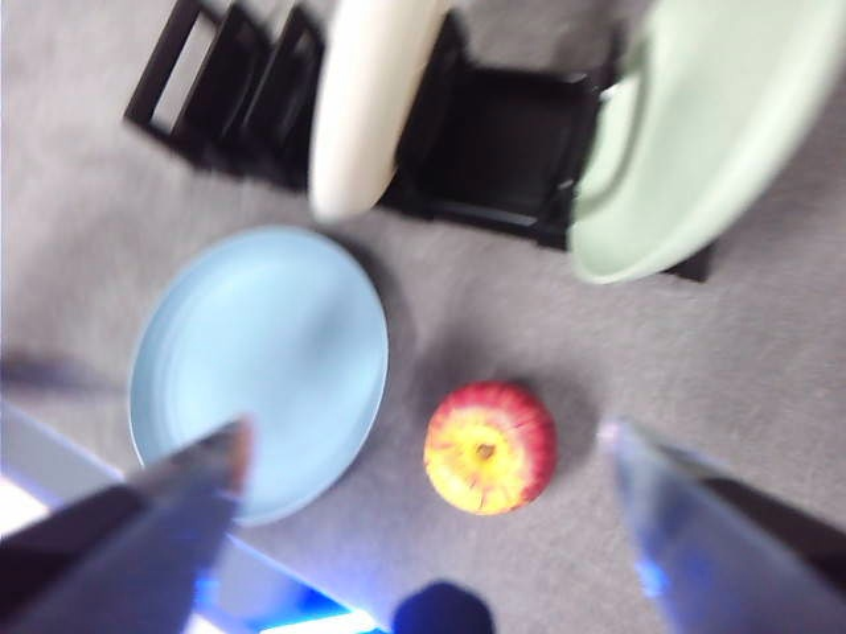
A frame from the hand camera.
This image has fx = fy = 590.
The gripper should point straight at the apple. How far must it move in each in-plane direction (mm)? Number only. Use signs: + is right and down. (30, 100)
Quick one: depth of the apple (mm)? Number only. 303
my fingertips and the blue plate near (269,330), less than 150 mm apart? no
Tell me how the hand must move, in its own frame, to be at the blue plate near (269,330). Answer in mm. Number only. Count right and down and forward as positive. (-117, 93, 279)
